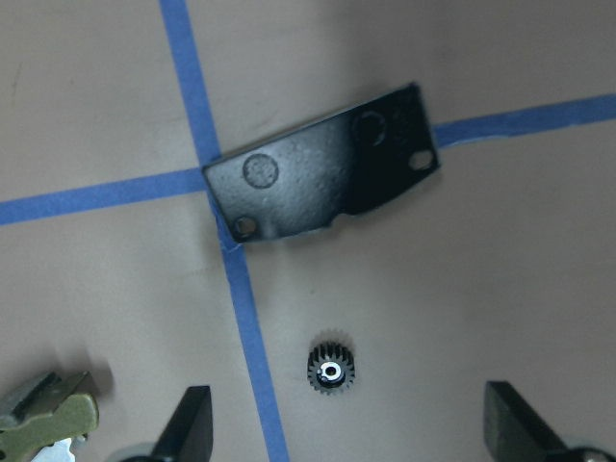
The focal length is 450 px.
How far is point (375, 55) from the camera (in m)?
0.17
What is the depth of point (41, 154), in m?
0.19
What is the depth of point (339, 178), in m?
0.18
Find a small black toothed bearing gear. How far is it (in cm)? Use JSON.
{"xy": [330, 360], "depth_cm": 20.1}
